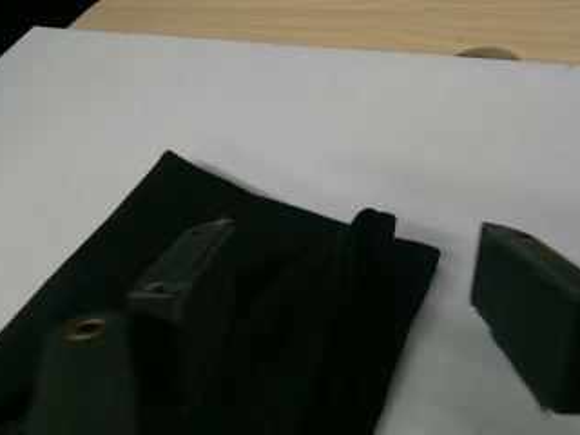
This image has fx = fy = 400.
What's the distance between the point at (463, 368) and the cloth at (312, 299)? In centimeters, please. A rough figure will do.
6 centimeters.
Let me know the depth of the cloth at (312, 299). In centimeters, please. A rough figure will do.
16 centimeters.
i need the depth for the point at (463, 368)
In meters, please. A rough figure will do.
0.14 meters.
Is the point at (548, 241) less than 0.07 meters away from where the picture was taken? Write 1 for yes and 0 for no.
0
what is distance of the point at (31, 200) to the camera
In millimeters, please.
306 millimeters.
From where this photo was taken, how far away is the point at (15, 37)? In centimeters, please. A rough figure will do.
56 centimeters.
